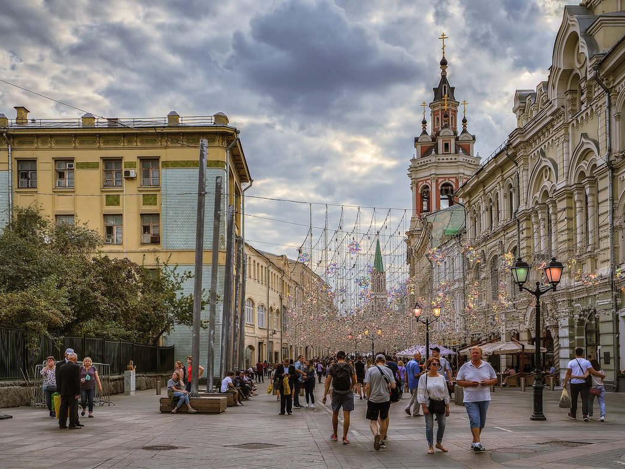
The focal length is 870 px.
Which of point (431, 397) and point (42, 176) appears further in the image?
point (42, 176)

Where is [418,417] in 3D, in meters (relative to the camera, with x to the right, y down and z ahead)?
(2.53, 4.37, 20.91)

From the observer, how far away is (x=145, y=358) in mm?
41814

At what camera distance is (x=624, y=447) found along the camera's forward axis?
12899mm

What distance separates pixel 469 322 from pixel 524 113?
46.7 ft

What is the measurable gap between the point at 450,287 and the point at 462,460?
4876cm

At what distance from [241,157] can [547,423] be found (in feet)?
125

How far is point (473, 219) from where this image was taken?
56.6 metres

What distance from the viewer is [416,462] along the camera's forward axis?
11666mm

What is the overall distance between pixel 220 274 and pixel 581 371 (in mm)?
33232

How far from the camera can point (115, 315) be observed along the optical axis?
3862 centimetres

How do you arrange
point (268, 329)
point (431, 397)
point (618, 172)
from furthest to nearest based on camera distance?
point (268, 329), point (618, 172), point (431, 397)

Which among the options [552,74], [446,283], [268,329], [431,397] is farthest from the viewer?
[268,329]

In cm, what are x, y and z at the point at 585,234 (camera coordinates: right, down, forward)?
(1077, 1, 3457)

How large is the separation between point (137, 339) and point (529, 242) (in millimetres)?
19825

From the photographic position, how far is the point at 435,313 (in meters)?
34.9

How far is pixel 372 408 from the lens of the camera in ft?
44.5

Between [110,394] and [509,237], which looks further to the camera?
[509,237]

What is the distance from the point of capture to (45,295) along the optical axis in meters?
29.9

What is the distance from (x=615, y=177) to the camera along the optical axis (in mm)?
31082

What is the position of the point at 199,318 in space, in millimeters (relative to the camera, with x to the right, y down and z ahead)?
(-3054, 2268, 23544)

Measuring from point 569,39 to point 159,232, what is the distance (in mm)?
23769

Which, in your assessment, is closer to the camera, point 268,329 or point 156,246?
point 156,246
